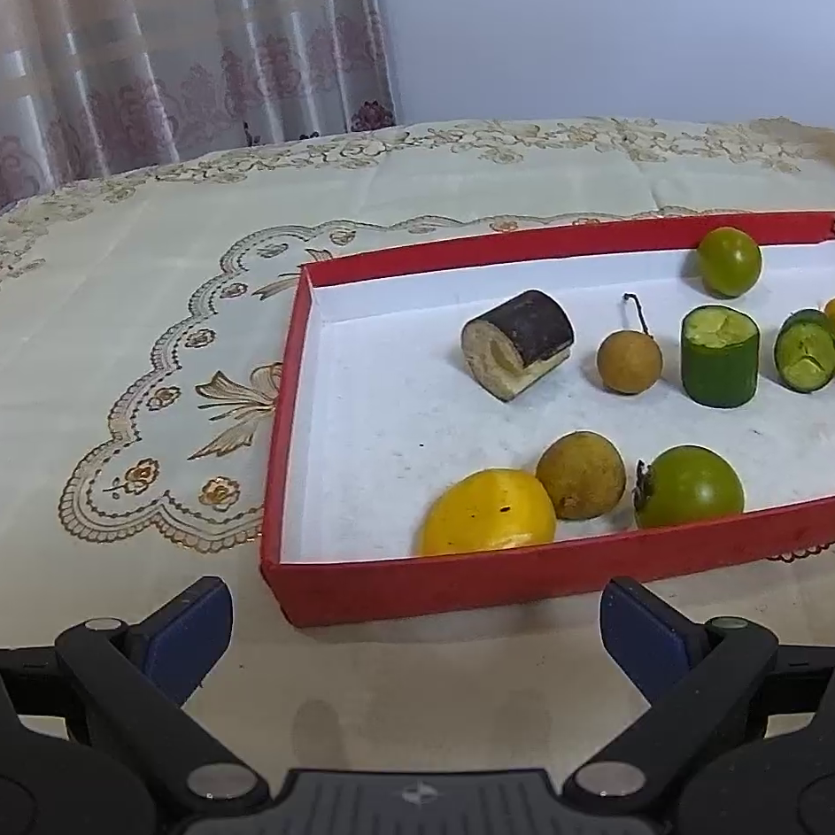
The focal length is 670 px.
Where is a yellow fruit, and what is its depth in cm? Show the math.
Position in the image: (494, 507)
Opposite edges: (427, 516), (551, 503)
Apparent size = √((551 − 427)² + (516 − 503)²) = 125 px
Physical size ≈ 4.1 cm
Depth = focal length × physical size ÷ apparent size = 670 × 4.1 ÷ 125 = 22.0 cm
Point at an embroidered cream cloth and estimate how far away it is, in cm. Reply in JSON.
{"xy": [42, 443], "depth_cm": 29.9}
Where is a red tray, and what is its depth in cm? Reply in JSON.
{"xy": [396, 587], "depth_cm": 18.9}
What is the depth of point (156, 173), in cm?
62.7
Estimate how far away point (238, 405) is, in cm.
30.0
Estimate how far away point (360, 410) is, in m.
0.282
